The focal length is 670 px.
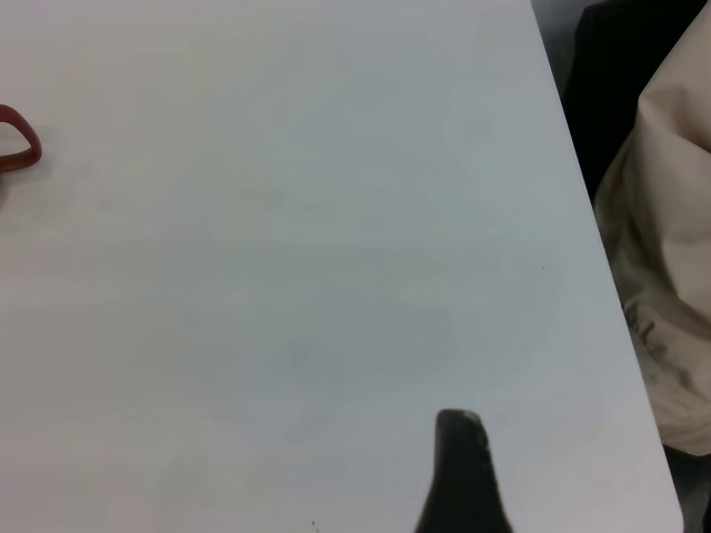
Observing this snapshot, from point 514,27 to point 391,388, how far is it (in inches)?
16.39

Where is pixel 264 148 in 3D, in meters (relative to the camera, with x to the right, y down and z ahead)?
(-0.073, -0.107, 0.584)

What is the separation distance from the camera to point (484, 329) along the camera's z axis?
52.5 cm

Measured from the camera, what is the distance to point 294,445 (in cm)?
46.5

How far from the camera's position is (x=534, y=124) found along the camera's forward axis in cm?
63.4

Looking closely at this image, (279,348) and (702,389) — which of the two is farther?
(702,389)

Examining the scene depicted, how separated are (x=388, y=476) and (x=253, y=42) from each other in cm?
41.5

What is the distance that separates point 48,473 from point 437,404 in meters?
0.265

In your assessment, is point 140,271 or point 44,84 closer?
point 140,271

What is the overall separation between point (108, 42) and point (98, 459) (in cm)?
37.8

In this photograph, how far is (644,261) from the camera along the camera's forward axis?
706 mm

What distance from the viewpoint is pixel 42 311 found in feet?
1.613

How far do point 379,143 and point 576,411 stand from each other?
0.277 metres

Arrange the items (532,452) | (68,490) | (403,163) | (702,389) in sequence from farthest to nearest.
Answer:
1. (702,389)
2. (403,163)
3. (532,452)
4. (68,490)

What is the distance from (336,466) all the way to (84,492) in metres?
0.162

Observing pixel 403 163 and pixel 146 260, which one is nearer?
pixel 146 260

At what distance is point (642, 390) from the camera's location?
0.517m

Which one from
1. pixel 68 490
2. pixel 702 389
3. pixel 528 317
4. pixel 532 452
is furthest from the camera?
pixel 702 389

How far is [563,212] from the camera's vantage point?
590mm

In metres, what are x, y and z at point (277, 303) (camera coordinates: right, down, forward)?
(-0.055, 0.024, 0.516)

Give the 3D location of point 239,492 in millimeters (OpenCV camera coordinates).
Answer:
(-72, 145, 447)

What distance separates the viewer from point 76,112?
0.579m

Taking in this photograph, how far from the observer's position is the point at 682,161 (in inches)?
25.41
